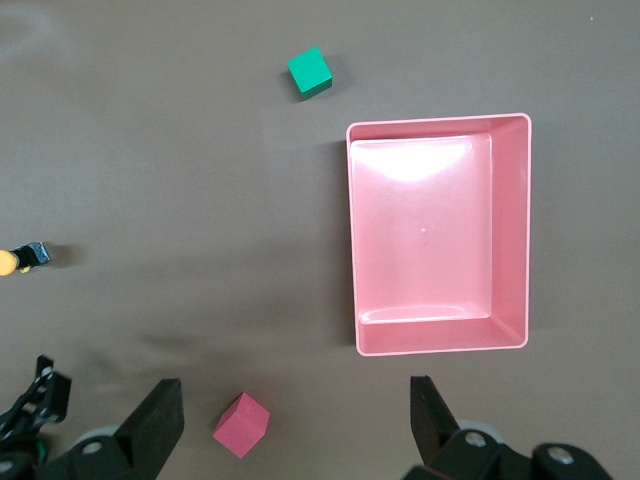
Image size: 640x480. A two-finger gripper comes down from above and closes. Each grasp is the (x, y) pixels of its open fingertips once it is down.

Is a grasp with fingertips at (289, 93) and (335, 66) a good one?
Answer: Yes

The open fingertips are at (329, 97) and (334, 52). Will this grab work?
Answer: No

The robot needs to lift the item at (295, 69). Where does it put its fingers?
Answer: [[290, 86], [331, 64]]

